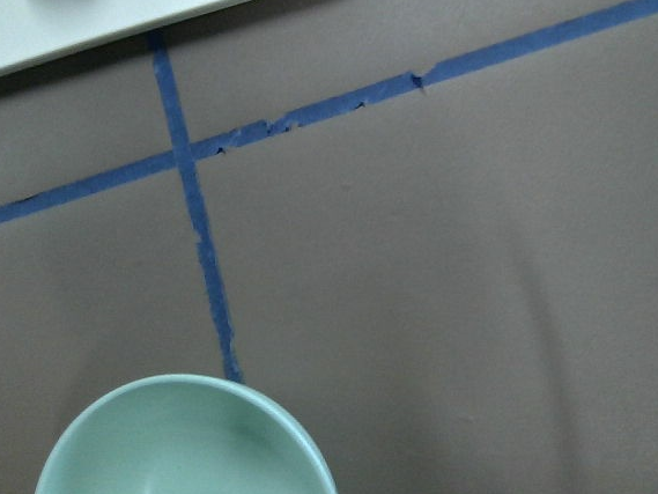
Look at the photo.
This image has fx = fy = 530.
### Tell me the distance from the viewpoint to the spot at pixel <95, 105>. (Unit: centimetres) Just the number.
29.7

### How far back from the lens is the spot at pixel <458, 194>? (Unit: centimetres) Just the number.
26.4

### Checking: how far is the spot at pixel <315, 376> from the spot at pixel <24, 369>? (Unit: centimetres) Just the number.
16.2

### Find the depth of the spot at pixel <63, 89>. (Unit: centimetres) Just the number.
30.1

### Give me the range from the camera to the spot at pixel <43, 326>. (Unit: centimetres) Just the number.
29.2

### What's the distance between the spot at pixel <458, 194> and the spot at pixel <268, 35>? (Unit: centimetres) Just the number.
13.1

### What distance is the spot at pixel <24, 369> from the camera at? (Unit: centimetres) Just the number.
29.2

